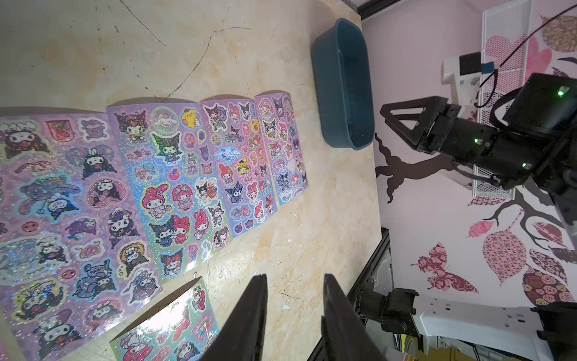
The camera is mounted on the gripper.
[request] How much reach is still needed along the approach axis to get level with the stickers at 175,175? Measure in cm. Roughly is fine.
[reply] 13
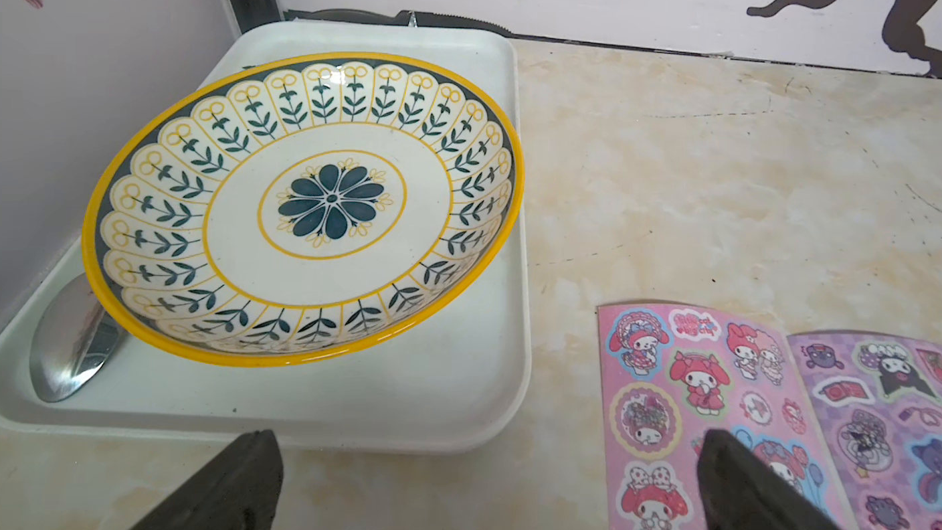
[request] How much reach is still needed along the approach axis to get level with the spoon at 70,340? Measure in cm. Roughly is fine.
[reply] 8
